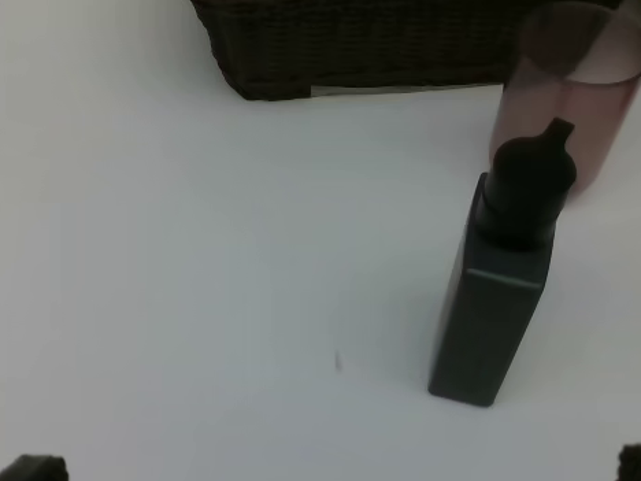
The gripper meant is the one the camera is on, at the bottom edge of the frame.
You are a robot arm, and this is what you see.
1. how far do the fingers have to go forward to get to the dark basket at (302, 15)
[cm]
38.6 cm.
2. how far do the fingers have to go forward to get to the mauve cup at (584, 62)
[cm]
37.0 cm.
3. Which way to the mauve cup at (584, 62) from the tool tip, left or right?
Right.
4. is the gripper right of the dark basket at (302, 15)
Yes.
